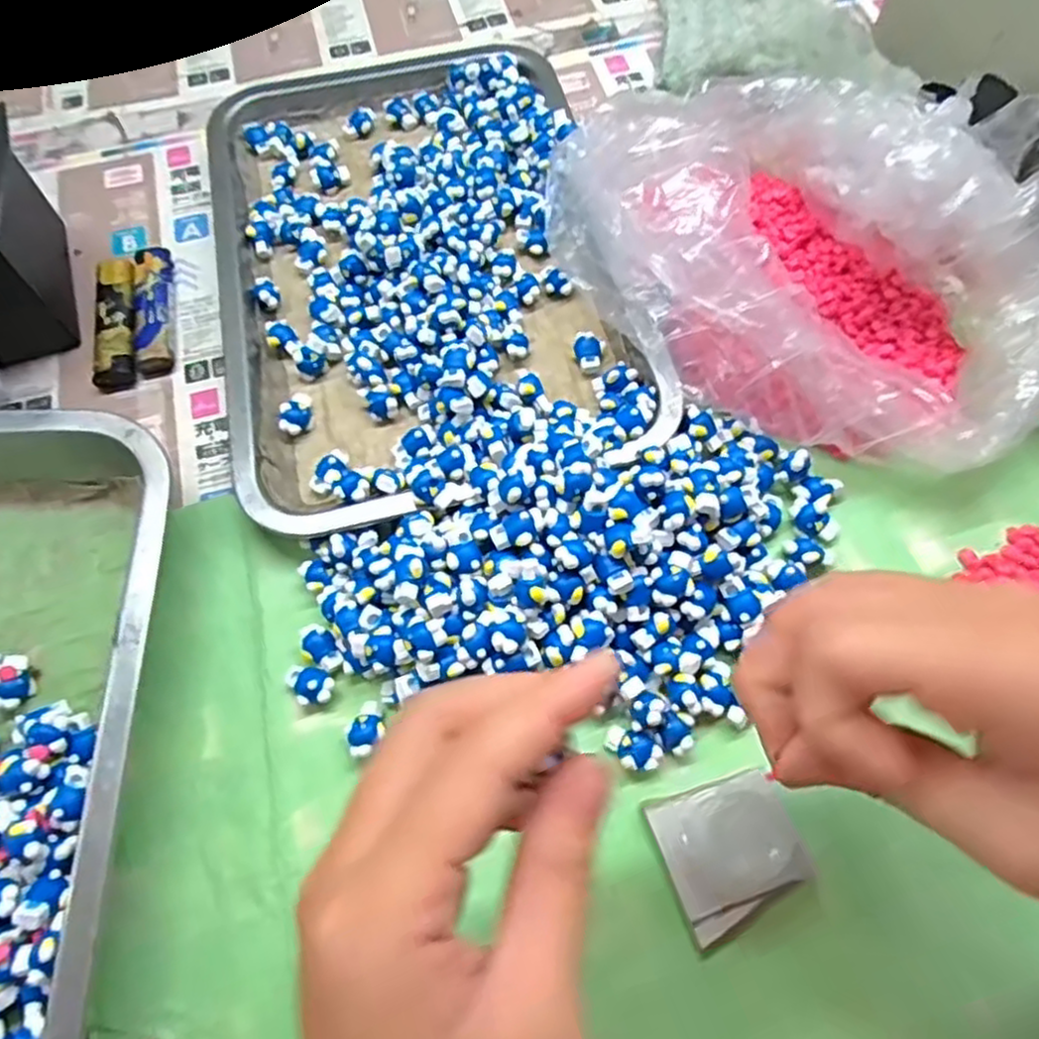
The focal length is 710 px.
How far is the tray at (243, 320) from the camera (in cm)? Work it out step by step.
Edges: (233, 490), (675, 381)
True size ≈ 24.7 cm
Apparent size = √((675 - 233)² + (490 - 381)²) = 455 px
Distance = focal length × true size / apparent size = 710 × 24.7 / 455 = 38.5 cm
